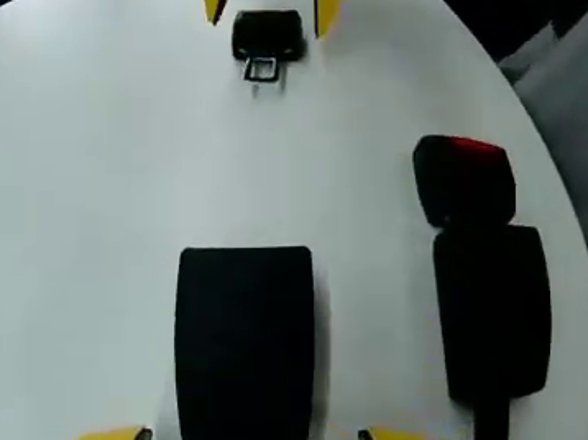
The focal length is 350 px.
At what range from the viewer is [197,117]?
199 mm

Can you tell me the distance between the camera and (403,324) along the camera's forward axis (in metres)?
0.14

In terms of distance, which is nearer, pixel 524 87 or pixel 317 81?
pixel 317 81

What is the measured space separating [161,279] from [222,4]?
184 millimetres

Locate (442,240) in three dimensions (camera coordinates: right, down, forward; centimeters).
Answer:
(6.5, 0.7, 14.1)

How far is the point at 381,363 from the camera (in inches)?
5.23

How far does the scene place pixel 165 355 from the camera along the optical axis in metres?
0.13

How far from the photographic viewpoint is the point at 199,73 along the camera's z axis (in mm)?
223

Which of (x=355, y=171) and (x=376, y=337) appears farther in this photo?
(x=355, y=171)

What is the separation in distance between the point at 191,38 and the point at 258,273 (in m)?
0.23

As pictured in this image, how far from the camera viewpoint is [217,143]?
18.8 centimetres

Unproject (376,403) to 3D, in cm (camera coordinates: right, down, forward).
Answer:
(3.6, 7.3, 12.4)

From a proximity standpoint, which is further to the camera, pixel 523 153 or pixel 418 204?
pixel 523 153

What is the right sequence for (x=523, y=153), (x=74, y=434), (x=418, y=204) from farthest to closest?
(x=523, y=153), (x=418, y=204), (x=74, y=434)

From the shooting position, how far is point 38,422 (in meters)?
0.11

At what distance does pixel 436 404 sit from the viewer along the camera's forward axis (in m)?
0.12

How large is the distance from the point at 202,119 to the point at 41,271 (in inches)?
5.01

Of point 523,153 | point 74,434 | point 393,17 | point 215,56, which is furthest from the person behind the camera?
point 393,17

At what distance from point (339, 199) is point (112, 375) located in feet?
0.44

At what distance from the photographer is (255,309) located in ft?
0.37

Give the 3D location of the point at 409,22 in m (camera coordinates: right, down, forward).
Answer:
(0.113, -0.187, 0.278)

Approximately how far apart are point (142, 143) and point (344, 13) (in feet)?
0.71

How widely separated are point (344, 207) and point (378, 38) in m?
0.17
